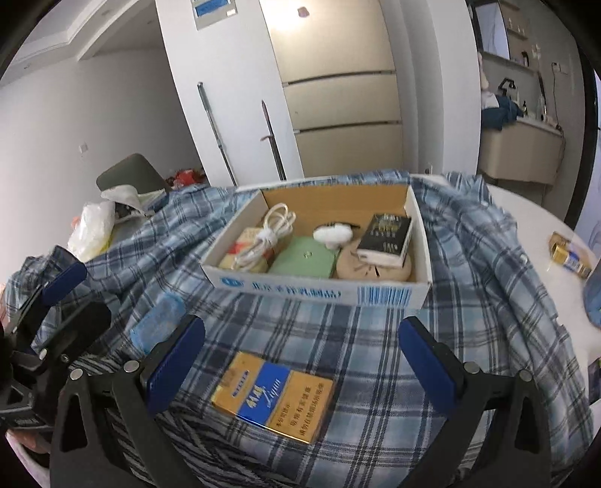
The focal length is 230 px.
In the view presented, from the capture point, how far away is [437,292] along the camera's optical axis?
204 millimetres

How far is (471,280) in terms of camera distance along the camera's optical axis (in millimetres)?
200

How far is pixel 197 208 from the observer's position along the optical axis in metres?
0.436

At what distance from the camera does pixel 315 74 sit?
80.3 cm

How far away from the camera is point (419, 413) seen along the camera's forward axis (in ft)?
0.410

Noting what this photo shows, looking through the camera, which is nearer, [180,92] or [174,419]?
[174,419]

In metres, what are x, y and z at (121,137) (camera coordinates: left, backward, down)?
(2.117, -1.891, -1.346)

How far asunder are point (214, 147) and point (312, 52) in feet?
3.785

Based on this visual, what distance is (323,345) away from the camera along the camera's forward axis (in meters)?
0.193

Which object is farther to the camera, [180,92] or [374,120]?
[180,92]

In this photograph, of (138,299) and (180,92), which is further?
(180,92)

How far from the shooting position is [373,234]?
23.5 cm

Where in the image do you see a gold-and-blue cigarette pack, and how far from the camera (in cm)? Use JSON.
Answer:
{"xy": [274, 400], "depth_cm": 14.5}

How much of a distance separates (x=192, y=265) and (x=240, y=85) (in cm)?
152.7

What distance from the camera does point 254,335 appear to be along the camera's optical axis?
0.215 metres

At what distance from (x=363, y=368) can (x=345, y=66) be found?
108.5 cm

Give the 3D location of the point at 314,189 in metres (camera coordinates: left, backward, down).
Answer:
(-0.023, -0.346, -0.094)

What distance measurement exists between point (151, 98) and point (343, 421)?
3.639 m
